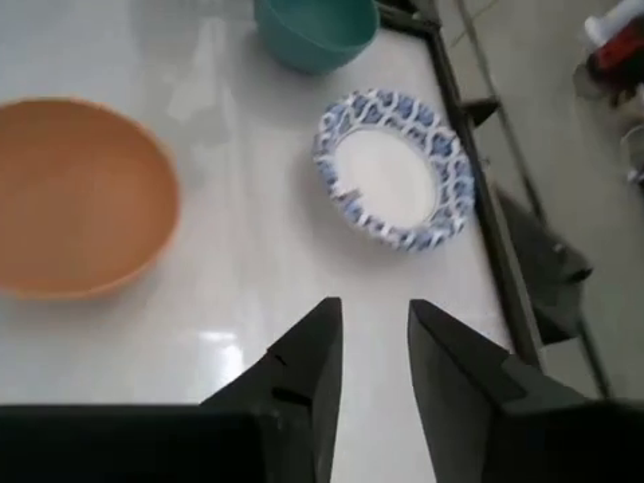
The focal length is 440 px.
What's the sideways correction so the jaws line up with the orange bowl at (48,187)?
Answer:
0.23 meters left
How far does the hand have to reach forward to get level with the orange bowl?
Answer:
0.23 meters
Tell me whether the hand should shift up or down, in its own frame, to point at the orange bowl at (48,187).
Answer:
down
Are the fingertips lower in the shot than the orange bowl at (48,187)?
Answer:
yes
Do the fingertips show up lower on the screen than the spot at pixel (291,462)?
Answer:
no
